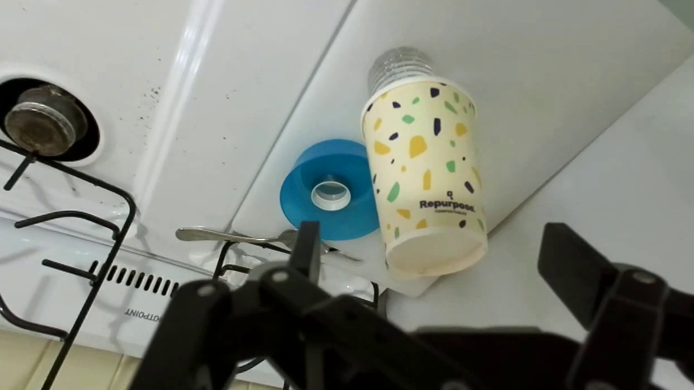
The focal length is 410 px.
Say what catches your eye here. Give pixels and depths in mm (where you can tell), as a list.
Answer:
- bowl (300,188): 456 mm
- spoon (205,233): 527 mm
- white ring (331,206)

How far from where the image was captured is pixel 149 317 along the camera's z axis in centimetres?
50.7

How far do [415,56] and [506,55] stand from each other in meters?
0.096

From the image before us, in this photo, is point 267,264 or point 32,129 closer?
point 32,129

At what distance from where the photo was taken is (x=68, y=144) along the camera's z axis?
0.442m

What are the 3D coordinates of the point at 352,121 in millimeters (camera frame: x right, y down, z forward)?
(6, -79, 437)

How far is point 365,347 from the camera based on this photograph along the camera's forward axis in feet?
0.267

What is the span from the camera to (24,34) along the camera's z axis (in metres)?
0.384

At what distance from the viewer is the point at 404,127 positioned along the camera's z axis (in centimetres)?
26.4

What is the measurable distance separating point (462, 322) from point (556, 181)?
219mm

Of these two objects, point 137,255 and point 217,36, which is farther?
point 137,255

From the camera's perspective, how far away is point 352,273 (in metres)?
0.601

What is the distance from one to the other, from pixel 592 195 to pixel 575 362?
0.429 meters

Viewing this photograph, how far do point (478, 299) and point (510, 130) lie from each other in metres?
0.226

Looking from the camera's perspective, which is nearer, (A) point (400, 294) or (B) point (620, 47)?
(B) point (620, 47)

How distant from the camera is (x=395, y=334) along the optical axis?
0.281 feet

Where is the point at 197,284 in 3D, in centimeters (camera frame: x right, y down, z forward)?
(-3.9, 2.3, 10.7)

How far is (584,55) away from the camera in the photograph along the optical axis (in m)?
0.397
